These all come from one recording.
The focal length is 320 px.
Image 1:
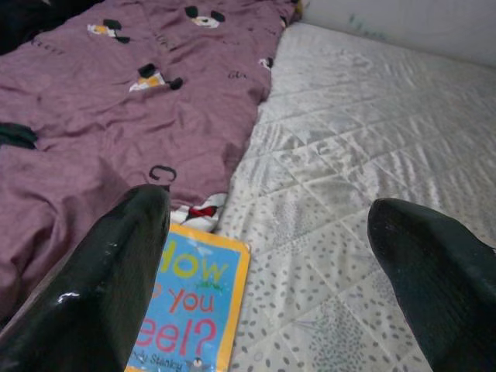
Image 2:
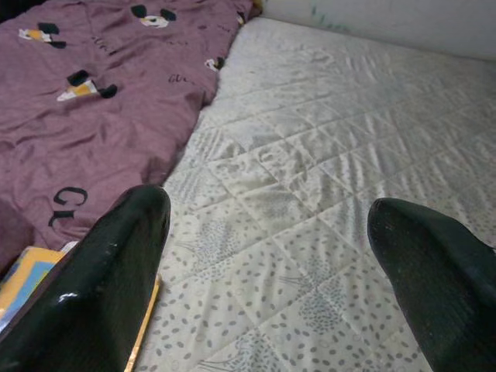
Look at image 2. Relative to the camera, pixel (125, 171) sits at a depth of 489mm.
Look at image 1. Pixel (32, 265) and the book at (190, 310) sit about 168mm from each other.
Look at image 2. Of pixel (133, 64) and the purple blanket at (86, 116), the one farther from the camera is pixel (133, 64).
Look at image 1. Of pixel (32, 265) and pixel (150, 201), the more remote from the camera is pixel (32, 265).
